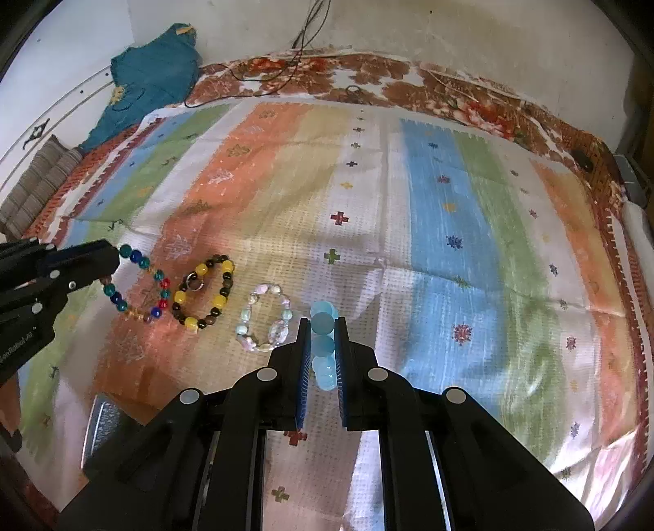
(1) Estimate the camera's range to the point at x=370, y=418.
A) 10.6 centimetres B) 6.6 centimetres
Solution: B) 6.6 centimetres
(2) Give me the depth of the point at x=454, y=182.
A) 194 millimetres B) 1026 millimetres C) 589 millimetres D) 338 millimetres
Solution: D) 338 millimetres
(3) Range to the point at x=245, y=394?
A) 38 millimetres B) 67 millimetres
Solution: B) 67 millimetres
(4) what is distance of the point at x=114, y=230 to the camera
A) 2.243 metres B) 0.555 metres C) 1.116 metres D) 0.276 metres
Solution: D) 0.276 metres
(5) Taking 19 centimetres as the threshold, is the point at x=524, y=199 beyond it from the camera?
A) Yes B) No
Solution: A) Yes
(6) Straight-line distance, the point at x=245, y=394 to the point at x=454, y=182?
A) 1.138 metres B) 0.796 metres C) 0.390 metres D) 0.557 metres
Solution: C) 0.390 metres
